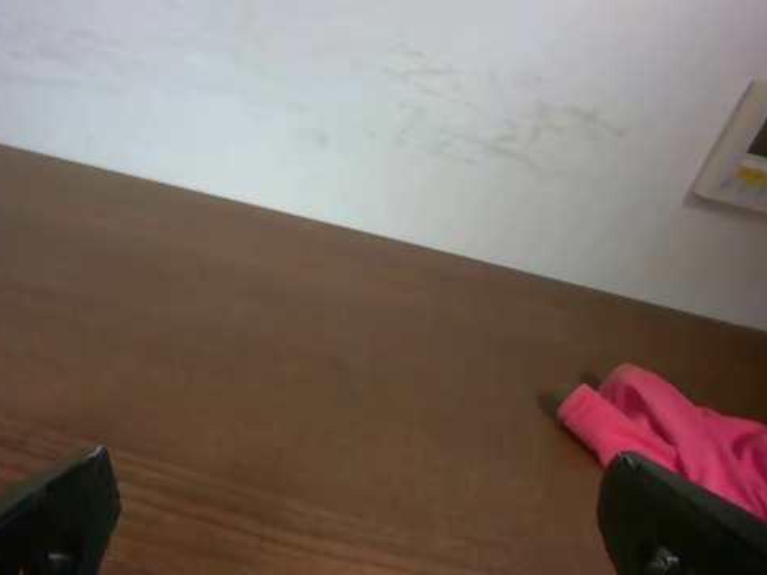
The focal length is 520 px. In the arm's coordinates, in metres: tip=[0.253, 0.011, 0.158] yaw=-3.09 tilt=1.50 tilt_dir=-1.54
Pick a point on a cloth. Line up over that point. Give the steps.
Cloth: pixel (635, 416)
Spot straight below the gripper: below the picture
Error right in the picture ≈ 0.244 m
Error up in the picture ≈ 0.226 m
Picture right, in the arm's axes = (cos(yaw), sin(yaw)) = (cos(-3.09), sin(-3.09)) = (-0.999, -0.052)
Picture up, in the arm's axes = (-sin(yaw), cos(yaw)) = (0.052, -0.999)
Move = error right × picture right + error up × picture up = 0.244 × (-0.999, -0.052) + 0.226 × (0.052, -0.999) = (-0.232, -0.238) m
Target = tip + move = (0.253, 0.011) + (-0.232, -0.238) = (0.021, -0.227) m
Distance to move = √((-0.232)² + (-0.238)²) = 0.332 m
Lined up already (within 0.02 m)? 0.332 ≥ 0.02, so no
